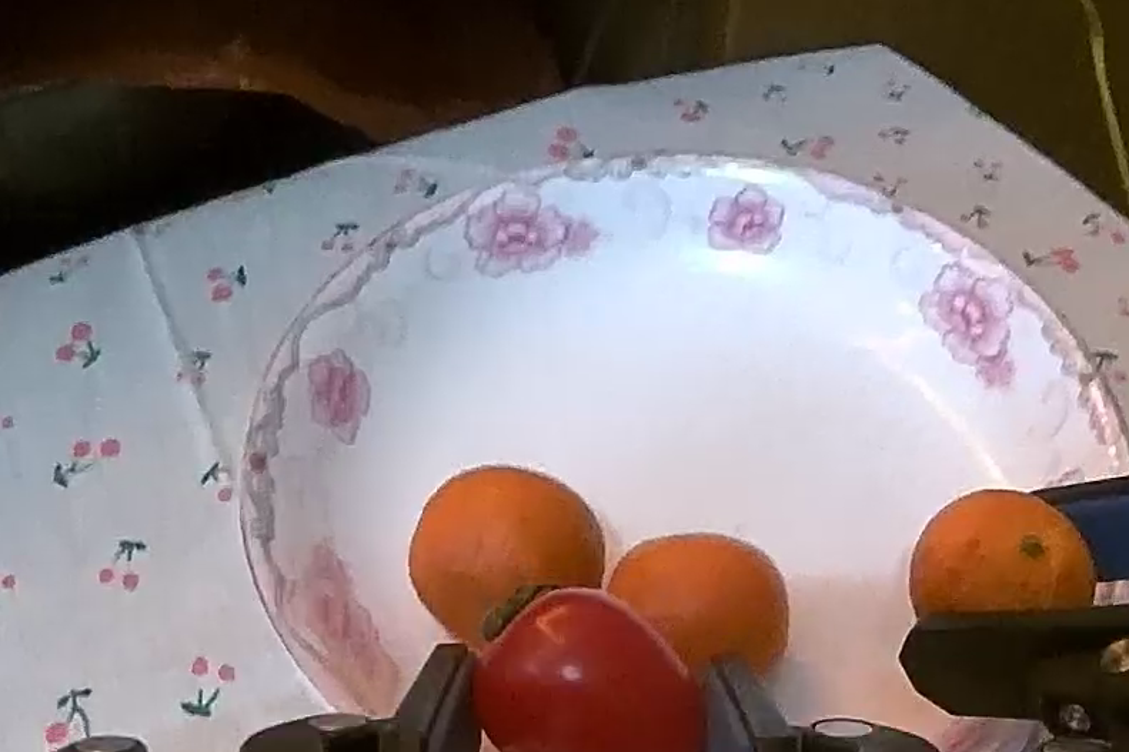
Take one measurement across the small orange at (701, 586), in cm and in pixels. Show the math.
Actual span ~ 3.2 cm
Opposite edges: (652, 541), (778, 658)
Apparent span = sqrt((778 - 652)**2 + (658 - 541)**2) = 172 px
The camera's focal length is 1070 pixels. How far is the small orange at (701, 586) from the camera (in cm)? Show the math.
Distance from the camera = focal length * actual span / apparent span = 1070 * 3.2 / 172 = 19.9 cm
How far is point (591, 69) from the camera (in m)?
0.469
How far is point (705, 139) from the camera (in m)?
0.332
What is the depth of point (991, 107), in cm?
43.7
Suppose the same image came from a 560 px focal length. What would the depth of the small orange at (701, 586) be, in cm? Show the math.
Distance from the camera = focal length * actual span / apparent span = 560 * 3.2 / 172 = 10.4 cm
